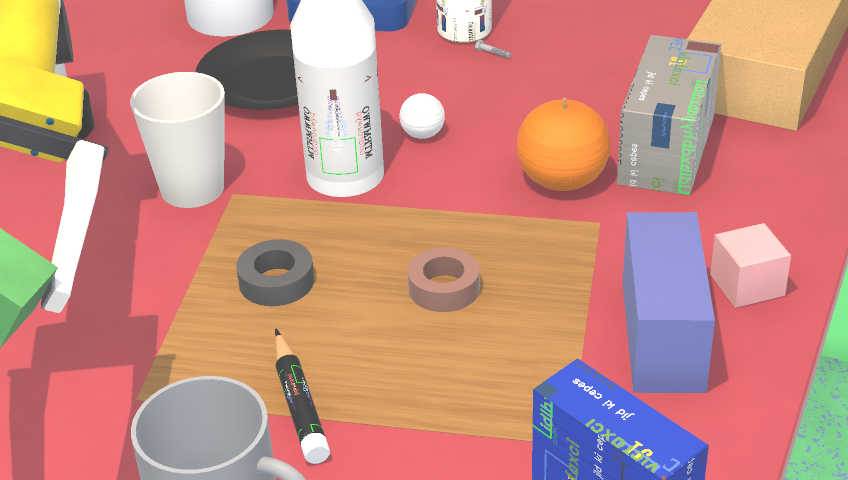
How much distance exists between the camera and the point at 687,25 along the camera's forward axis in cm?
143.8

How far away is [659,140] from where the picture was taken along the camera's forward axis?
1195mm

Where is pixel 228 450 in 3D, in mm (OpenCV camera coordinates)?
(-128, 138, 961)

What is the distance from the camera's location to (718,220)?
1.19m

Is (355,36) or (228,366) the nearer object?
(228,366)

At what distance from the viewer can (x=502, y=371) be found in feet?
3.48

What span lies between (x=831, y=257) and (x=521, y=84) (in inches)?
13.84

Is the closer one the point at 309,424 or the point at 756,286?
the point at 309,424

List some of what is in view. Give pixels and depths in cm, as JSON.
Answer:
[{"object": "cup", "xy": [184, 142], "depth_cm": 118.1}, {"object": "block", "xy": [667, 303], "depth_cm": 100.9}]

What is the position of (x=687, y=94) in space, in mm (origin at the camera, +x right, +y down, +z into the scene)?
(216, -119, 1203)

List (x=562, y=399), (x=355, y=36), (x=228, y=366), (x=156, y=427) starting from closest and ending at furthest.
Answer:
1. (x=562, y=399)
2. (x=156, y=427)
3. (x=228, y=366)
4. (x=355, y=36)

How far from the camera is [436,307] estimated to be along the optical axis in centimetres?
111.2

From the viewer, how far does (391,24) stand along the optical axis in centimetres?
144.5

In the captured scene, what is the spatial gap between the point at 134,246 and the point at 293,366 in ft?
0.72

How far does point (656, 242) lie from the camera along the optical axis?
1.06 metres

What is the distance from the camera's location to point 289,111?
1343mm

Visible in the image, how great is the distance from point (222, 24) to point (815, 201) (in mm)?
601

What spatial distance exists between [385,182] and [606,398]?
49.3 centimetres
